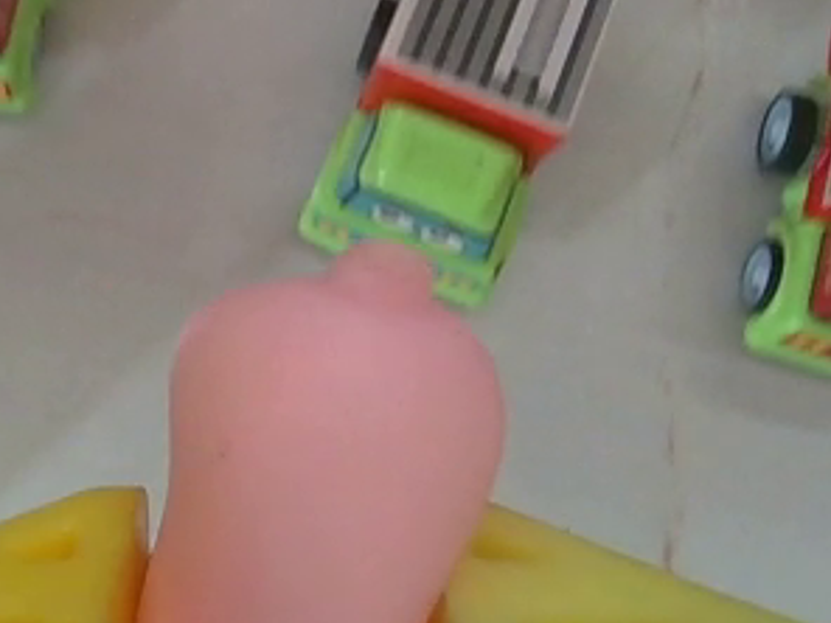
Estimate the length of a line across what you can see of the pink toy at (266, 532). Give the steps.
Actual size ≈ 2.2 cm
Endpoints: (164, 513), (453, 567)
Size in the image = sqrt((453 - 164)^2 + (567 - 513)^2) = 294 px
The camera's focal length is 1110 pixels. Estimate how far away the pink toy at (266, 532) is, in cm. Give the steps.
Depth = focal length * actual size / size in the image = 1110 * 2.2 / 294 = 8.3 cm
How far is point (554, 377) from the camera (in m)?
0.166
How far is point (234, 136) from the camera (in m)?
0.174
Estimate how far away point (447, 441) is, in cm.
8.2
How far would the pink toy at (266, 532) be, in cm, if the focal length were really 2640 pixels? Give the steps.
Depth = focal length * actual size / size in the image = 2640 * 2.2 / 294 = 19.8 cm
